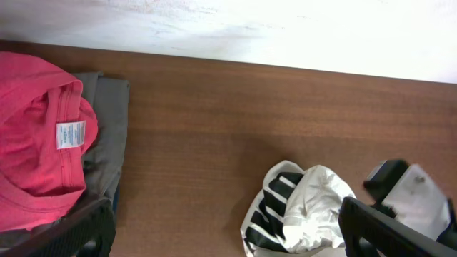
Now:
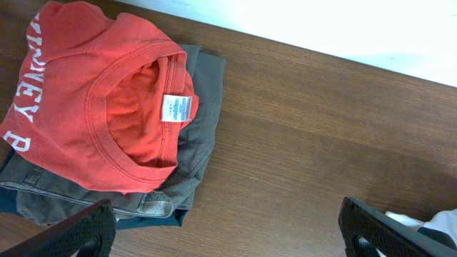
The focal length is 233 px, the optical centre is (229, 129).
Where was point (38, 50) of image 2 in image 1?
out of view
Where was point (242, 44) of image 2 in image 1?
[144, 64]
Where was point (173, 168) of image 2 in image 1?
[80, 192]
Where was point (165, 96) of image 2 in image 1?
[58, 125]
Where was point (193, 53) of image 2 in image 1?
[90, 80]
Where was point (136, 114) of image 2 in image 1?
[31, 148]
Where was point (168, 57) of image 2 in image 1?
[61, 87]
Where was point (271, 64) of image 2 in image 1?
[175, 78]
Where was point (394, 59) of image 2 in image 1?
[278, 57]
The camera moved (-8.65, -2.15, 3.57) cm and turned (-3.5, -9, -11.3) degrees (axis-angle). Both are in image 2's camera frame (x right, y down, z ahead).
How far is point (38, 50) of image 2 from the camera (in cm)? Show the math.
In image 1: out of view, so can't triangulate
Depth by eye ≈ 27.7 cm
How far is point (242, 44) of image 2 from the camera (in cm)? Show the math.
In image 1: (144, 64)
Lens distortion: small
With the camera's turn undone = (144, 64) rotated by (3.5, 9, 11.3) degrees = (197, 40)
Parallax in x = 197 − 242 = -45 px
Pixels from centre = 197 − 229 = -32 px
Depth = (focal length × move right − pixels from centre × move ahead) / parallax = (233 × (-8.65) − (-32) × 3.57) / (-45) = (-2015.45 − (-114.24)) / (-45) = -1901.21 / (-45) = 42.2 cm
